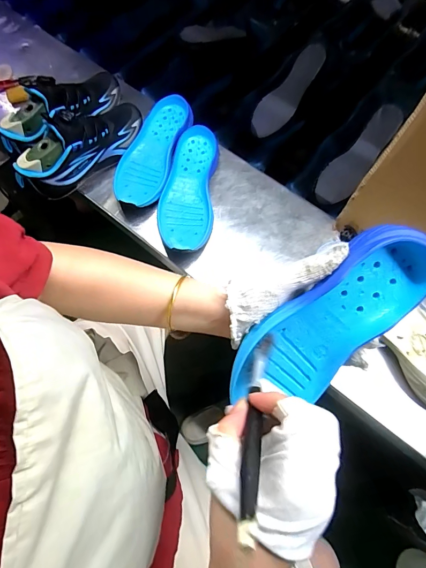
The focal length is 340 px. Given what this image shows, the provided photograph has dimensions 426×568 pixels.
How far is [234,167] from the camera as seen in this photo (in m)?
0.609

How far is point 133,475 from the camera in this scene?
24.3 cm

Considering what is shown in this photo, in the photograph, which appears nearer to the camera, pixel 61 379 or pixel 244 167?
pixel 61 379

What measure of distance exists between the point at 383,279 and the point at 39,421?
0.289 m

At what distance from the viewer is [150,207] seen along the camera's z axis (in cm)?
57.2

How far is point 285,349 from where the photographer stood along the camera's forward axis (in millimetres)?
329

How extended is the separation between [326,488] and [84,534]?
0.148m

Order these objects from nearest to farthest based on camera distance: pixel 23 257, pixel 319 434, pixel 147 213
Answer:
1. pixel 319 434
2. pixel 23 257
3. pixel 147 213

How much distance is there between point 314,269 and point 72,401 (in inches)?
8.55

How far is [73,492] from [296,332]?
217 millimetres

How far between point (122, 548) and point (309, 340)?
21.4cm

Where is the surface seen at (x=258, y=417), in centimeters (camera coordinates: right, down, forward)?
(3.3, 9.8, 25.9)

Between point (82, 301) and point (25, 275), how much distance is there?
0.062 metres

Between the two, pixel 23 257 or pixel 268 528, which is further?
pixel 23 257

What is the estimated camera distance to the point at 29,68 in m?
0.661

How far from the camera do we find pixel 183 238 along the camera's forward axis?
53.3cm

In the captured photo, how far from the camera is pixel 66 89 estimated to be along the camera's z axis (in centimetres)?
57.4

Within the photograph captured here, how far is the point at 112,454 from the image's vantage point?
22.2cm

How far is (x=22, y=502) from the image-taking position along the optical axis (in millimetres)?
163

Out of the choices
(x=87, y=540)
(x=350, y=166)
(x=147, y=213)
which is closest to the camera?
(x=87, y=540)

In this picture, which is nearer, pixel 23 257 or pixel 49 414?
pixel 49 414

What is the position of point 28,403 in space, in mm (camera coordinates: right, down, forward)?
(-95, 61, 176)

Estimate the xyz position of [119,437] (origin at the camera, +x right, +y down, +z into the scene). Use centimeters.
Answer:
(-6.5, 10.5, 23.9)
